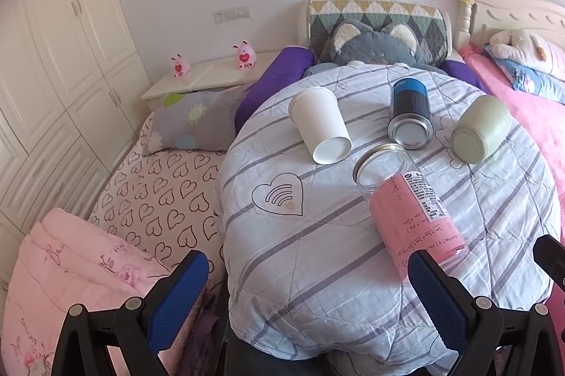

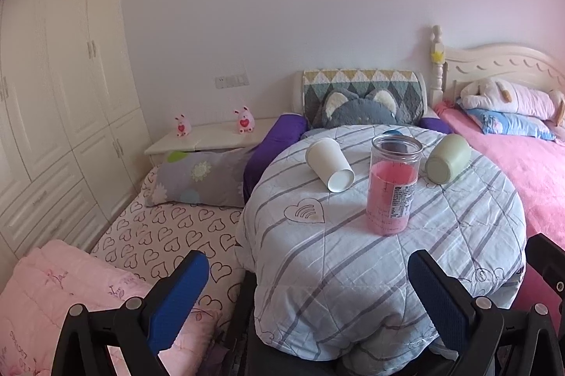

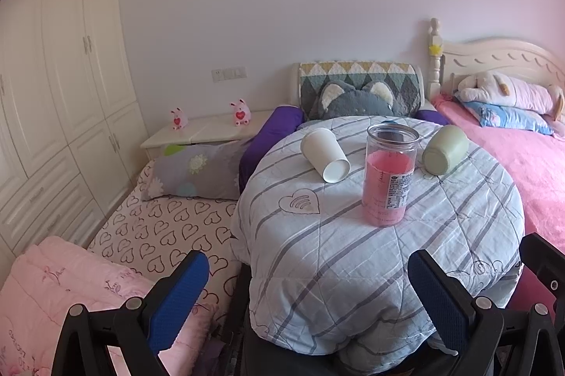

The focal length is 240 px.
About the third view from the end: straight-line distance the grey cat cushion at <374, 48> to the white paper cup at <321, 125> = 0.791 m
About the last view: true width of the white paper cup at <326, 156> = 0.063 m
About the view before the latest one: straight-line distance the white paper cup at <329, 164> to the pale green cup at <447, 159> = 0.222 m
